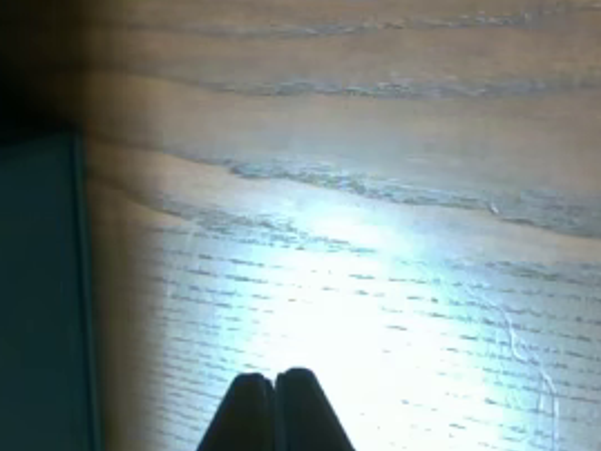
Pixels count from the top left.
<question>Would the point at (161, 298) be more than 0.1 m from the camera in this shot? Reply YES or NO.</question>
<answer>YES</answer>
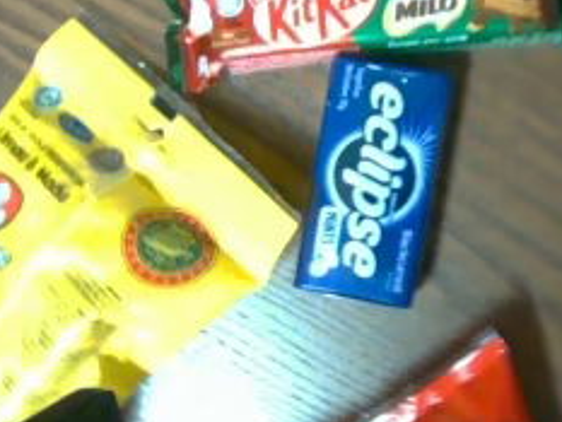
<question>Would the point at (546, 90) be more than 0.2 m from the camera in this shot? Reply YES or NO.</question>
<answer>YES</answer>
